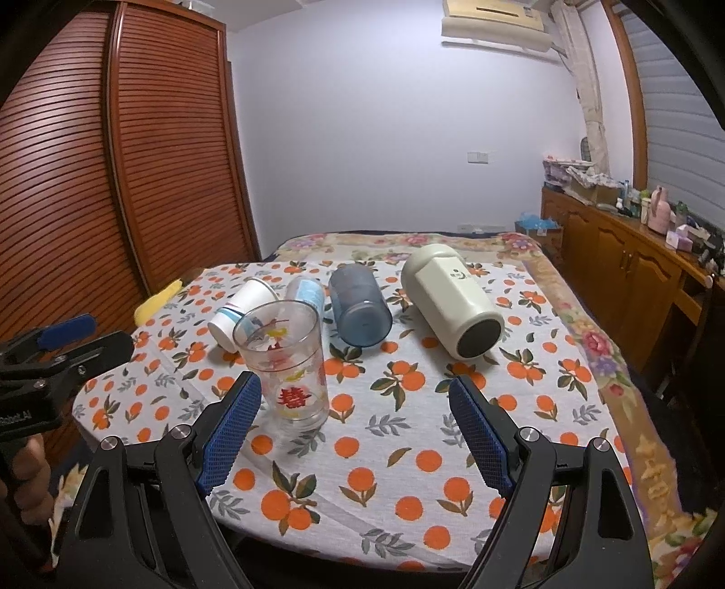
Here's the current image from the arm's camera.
1. Which is at a greater distance from the camera, pixel (277, 239) or pixel (158, 426)? Answer in a sentence.
Of the pair pixel (277, 239) and pixel (158, 426), the one farther out is pixel (277, 239).
2. Check whether pixel (459, 522) lies at a greater depth than pixel (163, 271).
no
3. Let me check the distance from pixel (272, 299) to pixel (158, 426). Roughly is fine. Answer in a sentence.
The real-world distance between pixel (272, 299) and pixel (158, 426) is approximately 216 millimeters.
4. Checking: how far is pixel (495, 238) from pixel (306, 519)? Roughly is fine. Answer in a sentence.
distance from pixel (495, 238) to pixel (306, 519) is roughly 1539 millimeters
5. how far away is pixel (272, 299) from the camera in this shot
Roughly is fine. Answer in a sentence.
The estimated depth of pixel (272, 299) from the camera is 351 millimeters.
6. Distance, pixel (163, 271) to pixel (277, 239)? Roughly is fine. Answer in a sentence.
A straight line from pixel (163, 271) to pixel (277, 239) would be 1789 millimeters long.
7. I want to know how far pixel (495, 238) is from the camera. Roughly is fine. Answer in a sentence.
The camera's distance to pixel (495, 238) comes out to 1368 millimeters.
8. Could you estimate how far pixel (306, 519) is from the camera? Roughly is fine. Answer in a sentence.
Pixel (306, 519) sits 158 millimeters from the camera.
